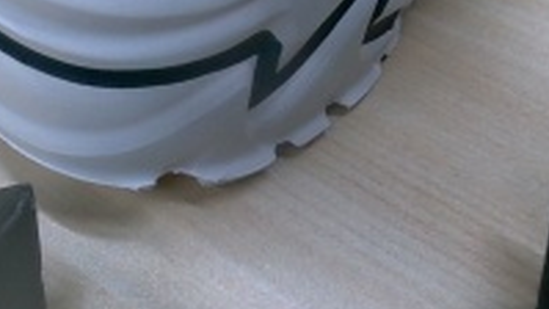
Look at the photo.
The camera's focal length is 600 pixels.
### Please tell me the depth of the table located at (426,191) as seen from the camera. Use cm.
11.3 cm

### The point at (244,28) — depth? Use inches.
3.5 in

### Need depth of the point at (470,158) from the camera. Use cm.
11.7 cm

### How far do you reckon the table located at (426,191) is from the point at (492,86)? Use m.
0.029 m

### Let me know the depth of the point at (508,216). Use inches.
4.4 in

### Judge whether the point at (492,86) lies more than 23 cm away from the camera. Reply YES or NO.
NO

